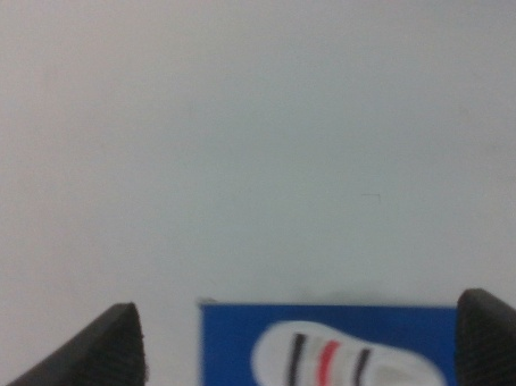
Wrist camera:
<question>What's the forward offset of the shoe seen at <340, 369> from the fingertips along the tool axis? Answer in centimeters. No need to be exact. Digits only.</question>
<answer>19</answer>
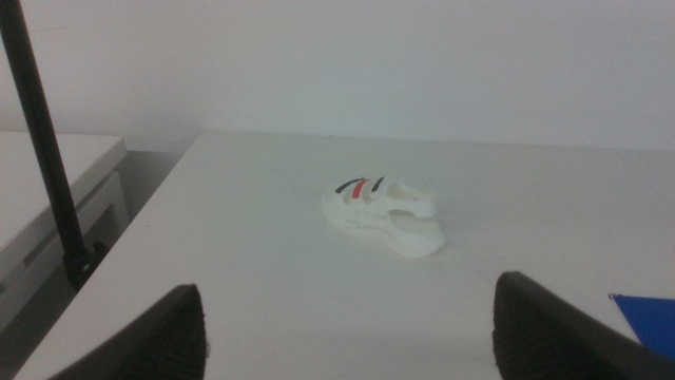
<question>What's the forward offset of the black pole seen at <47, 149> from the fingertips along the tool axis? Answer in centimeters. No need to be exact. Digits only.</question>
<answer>28</answer>
